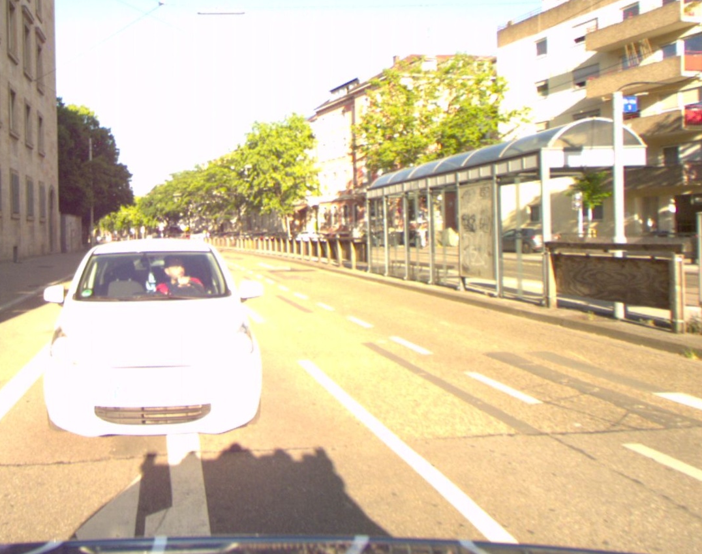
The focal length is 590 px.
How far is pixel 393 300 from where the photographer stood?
1385 centimetres

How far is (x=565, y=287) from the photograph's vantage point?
10.6 metres

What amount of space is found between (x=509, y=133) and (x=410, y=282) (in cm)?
3421

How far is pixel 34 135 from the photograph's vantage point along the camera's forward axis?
2930 centimetres

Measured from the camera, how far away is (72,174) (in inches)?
1814

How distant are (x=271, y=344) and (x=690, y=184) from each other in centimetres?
3306

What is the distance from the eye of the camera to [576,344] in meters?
9.16

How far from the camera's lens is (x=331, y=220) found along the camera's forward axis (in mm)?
69885

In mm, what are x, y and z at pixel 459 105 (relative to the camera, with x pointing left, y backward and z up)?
(-6990, -46451, 12325)

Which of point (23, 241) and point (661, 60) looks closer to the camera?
point (23, 241)

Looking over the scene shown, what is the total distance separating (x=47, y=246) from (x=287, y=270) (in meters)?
18.8

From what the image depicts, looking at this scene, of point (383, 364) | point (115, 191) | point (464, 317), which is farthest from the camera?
point (115, 191)

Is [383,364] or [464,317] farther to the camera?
[464,317]

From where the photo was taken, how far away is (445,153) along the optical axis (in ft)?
160

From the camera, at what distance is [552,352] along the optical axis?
8727mm

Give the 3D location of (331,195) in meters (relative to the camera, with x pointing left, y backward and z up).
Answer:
(2.89, -69.65, 9.23)

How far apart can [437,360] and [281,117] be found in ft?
211

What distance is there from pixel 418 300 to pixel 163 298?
8.66m

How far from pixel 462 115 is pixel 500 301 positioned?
116 ft

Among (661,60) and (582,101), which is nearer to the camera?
(661,60)

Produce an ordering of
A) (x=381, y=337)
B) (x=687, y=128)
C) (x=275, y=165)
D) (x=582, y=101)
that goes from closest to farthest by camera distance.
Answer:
1. (x=381, y=337)
2. (x=687, y=128)
3. (x=582, y=101)
4. (x=275, y=165)

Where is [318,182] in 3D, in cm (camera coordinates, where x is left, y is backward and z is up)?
(402, -6617, 1022)

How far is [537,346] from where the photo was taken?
30.1 ft
